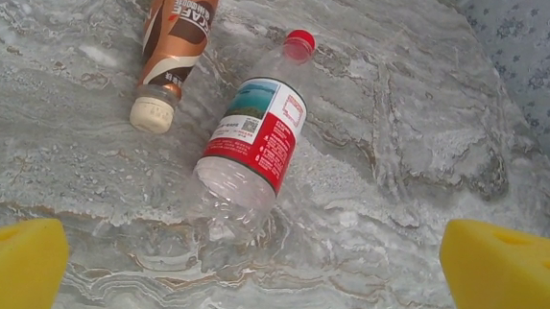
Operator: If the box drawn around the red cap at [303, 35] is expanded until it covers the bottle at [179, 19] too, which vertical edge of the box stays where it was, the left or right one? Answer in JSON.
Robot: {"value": "right"}
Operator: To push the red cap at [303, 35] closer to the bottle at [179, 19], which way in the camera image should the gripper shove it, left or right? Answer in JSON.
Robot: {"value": "left"}
